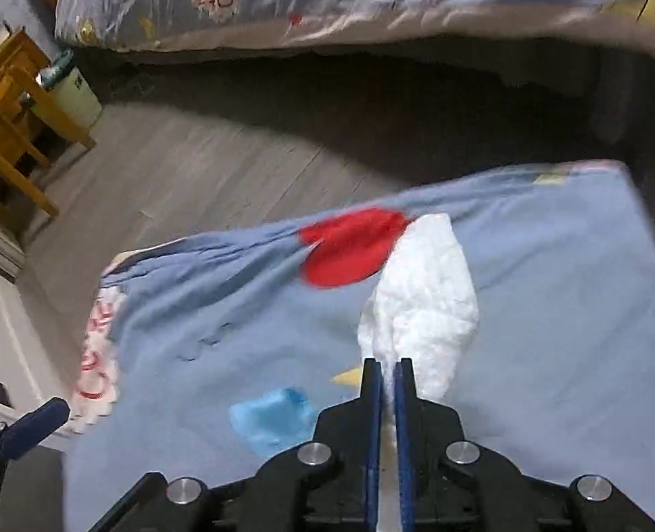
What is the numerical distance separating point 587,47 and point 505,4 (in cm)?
12.8

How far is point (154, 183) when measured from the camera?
0.91 metres

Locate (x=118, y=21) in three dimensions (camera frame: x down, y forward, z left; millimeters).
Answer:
(-719, 972, 652)

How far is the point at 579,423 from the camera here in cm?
20.1

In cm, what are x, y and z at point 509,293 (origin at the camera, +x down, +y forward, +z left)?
(1.8, 25.8, -12.1)

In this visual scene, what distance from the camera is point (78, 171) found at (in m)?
1.15

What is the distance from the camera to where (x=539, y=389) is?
0.22 meters

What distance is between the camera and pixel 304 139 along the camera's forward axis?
2.568 ft

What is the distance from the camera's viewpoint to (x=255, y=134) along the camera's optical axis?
0.85 metres

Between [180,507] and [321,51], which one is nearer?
[180,507]

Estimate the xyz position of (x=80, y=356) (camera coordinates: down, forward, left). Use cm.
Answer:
(18.0, 73.6, 51.8)

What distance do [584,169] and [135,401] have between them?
0.42m

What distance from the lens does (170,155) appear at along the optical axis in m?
0.95

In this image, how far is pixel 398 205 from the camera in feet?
1.03

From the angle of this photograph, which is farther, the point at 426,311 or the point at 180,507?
the point at 426,311

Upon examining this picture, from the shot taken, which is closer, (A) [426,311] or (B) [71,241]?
(A) [426,311]

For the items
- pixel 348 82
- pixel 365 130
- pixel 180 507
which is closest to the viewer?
pixel 180 507

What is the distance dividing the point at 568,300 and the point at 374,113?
60.7cm

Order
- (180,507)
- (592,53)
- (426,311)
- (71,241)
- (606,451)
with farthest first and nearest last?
(71,241), (592,53), (606,451), (426,311), (180,507)

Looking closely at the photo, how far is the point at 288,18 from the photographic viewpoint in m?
0.59

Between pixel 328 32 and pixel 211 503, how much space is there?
0.61m

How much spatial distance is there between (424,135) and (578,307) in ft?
1.69

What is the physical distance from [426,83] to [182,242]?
60.1 centimetres
